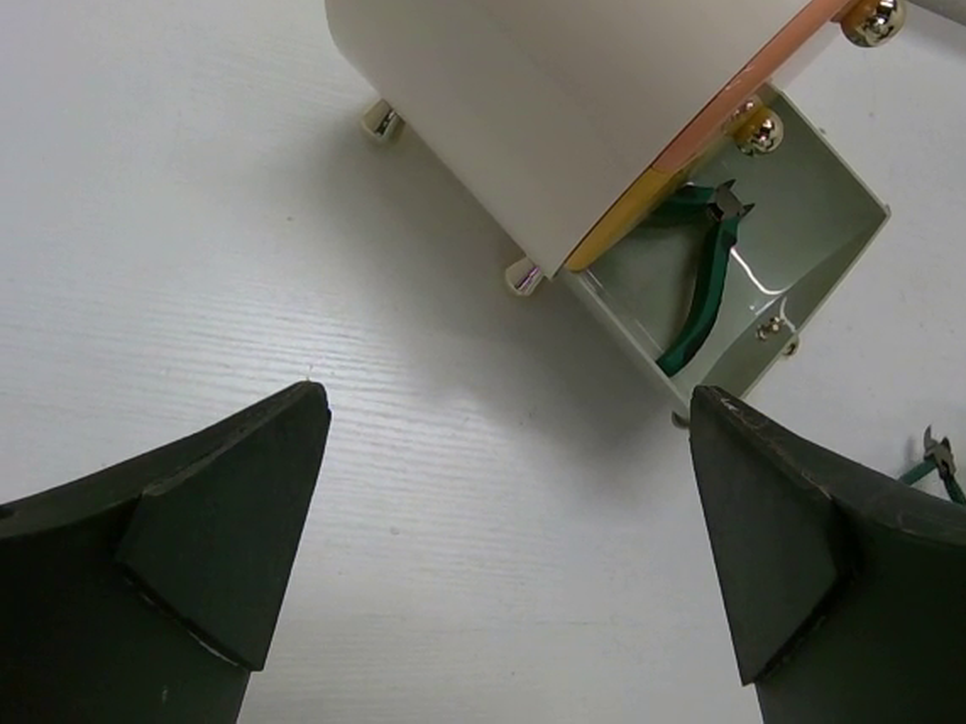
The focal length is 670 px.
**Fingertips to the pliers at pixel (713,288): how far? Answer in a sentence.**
I'd put it at 26.0 centimetres.

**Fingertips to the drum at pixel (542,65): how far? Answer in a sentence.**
I'd put it at 13.3 centimetres.

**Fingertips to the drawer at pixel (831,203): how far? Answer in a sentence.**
I'd put it at 33.2 centimetres.

